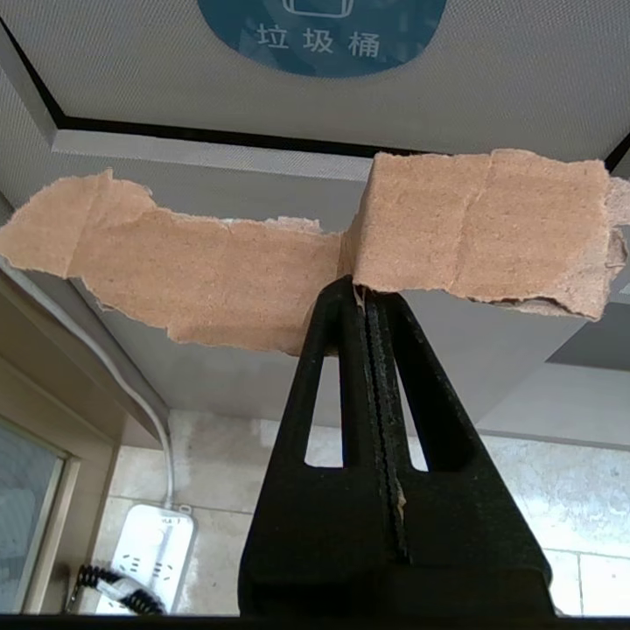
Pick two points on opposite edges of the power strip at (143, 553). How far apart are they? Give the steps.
Real size: about 9.2 cm
Edges: (117, 546), (186, 565)
Size in the image = sqrt((186 - 117)^2 + (565 - 546)^2) = 72 px
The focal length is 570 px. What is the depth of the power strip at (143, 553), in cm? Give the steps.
Distance from the camera = focal length * real size / size in the image = 570 * 9.2 / 72 = 72.8 cm
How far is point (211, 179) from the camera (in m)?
0.30
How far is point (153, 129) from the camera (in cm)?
27.9
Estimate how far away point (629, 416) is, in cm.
78.3
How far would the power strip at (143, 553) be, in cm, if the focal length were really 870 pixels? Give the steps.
Distance from the camera = focal length * real size / size in the image = 870 * 9.2 / 72 = 111.2 cm
